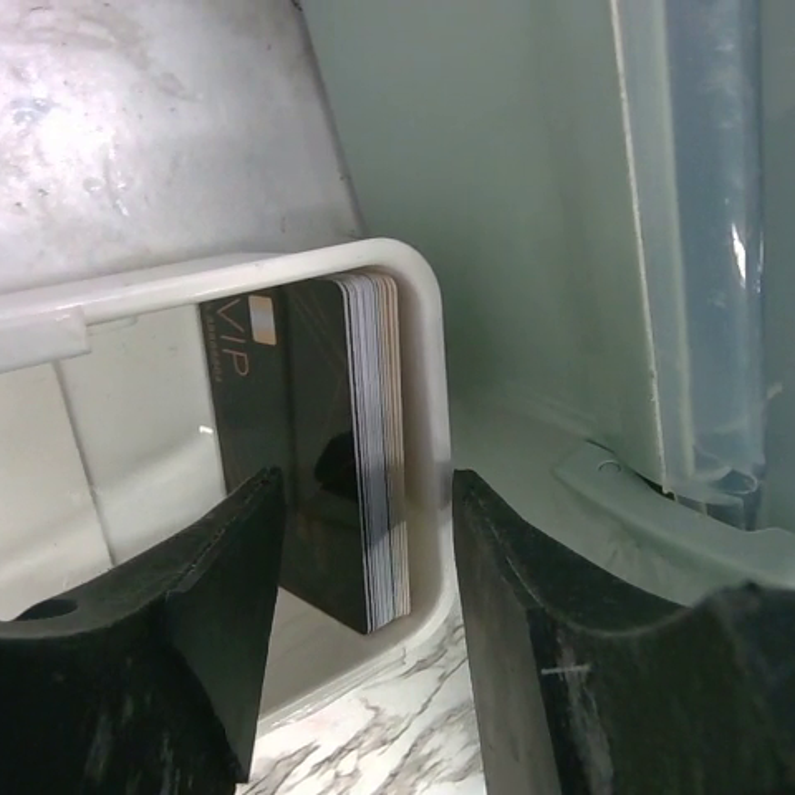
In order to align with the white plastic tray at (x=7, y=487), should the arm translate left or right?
left
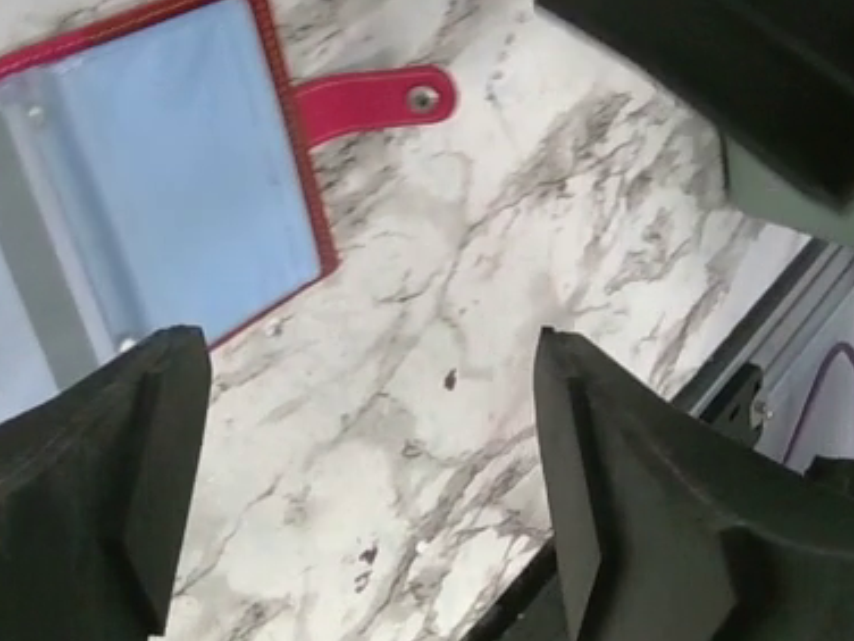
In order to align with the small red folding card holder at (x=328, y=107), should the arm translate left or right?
left
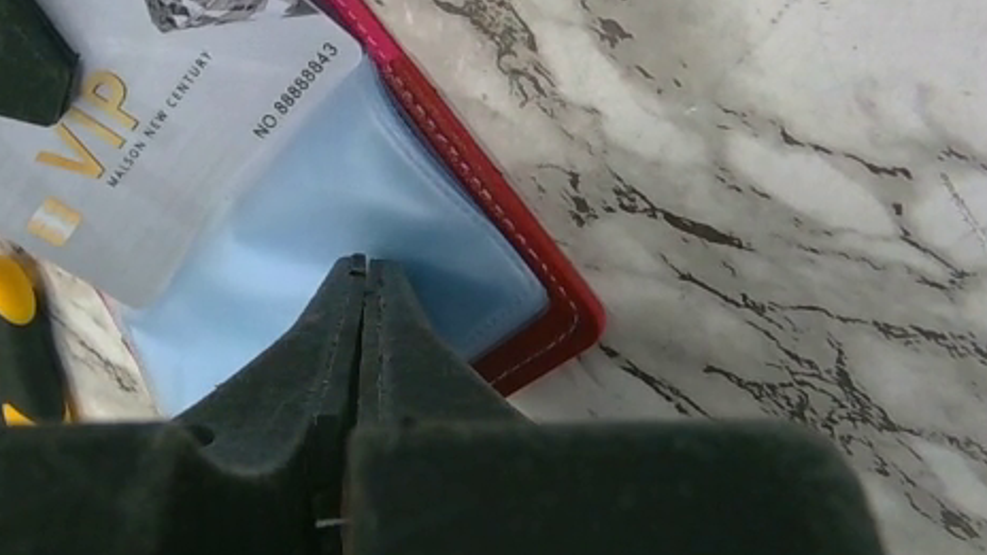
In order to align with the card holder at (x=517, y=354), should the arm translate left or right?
right
